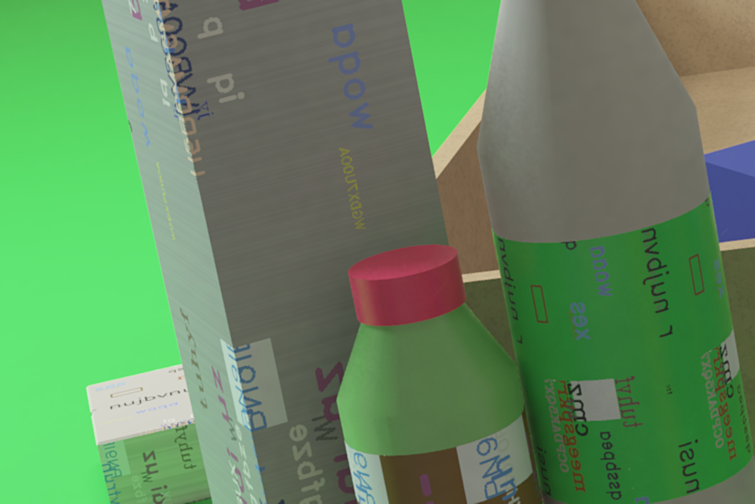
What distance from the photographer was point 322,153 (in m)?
0.75

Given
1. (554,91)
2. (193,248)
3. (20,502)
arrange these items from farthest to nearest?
(20,502) → (193,248) → (554,91)

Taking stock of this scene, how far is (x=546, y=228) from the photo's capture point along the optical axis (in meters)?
0.71

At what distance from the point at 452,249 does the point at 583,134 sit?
0.05 meters

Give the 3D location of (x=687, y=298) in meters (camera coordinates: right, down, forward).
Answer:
(0.082, 0.012, 0.717)

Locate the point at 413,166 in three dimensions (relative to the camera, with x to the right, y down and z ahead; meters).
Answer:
(0.010, -0.024, 0.756)

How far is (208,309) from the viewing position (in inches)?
30.10

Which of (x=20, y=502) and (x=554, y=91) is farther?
(x=20, y=502)

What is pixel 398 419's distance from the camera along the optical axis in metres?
0.71

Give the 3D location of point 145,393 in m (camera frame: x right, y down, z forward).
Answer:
(-0.082, 0.050, 0.956)

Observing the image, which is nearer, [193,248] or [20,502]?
[193,248]

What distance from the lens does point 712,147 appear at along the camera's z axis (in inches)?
49.29

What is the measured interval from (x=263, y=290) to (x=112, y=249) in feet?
1.84

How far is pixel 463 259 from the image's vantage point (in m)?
1.01

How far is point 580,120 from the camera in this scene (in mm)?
702

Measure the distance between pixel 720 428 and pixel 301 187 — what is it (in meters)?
0.13

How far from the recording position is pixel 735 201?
0.96 metres

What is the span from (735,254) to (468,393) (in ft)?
0.45

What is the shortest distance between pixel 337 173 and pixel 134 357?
377 mm

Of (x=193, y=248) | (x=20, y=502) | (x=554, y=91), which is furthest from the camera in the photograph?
(x=20, y=502)

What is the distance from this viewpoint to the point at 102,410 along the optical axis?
3.103 ft

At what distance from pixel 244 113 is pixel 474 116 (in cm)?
34.3
